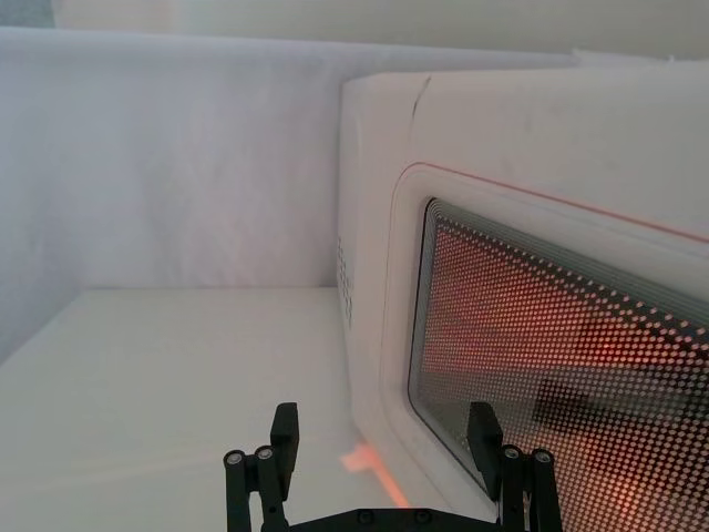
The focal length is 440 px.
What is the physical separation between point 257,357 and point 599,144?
37.0cm

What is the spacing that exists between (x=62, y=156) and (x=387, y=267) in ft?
1.431

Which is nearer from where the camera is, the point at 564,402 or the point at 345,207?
the point at 564,402

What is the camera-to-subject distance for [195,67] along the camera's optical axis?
470mm

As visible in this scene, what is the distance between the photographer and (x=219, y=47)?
0.466 metres

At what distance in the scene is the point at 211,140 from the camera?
499 millimetres

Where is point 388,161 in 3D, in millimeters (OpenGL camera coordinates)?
(16, 57, -240)

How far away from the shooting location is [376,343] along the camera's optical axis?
28.8cm

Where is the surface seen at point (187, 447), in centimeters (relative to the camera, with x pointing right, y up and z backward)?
(-12.5, -13.3, -31.9)

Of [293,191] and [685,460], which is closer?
[685,460]

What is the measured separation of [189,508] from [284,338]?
0.205m

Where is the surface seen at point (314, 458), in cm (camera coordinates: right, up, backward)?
(-3.2, -13.8, -31.4)

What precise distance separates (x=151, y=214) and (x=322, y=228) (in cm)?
20.7

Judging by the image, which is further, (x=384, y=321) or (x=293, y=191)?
(x=293, y=191)

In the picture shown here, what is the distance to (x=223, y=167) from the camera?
1.682ft

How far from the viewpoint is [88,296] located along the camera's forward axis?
1.762 feet

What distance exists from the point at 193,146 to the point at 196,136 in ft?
0.040

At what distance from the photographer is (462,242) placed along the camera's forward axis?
19.8 centimetres

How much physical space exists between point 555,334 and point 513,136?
7.2 centimetres

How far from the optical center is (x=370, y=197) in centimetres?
25.5

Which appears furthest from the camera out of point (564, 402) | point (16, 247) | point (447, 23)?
point (447, 23)

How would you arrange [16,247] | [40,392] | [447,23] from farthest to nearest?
[447,23] → [16,247] → [40,392]

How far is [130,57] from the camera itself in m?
0.461
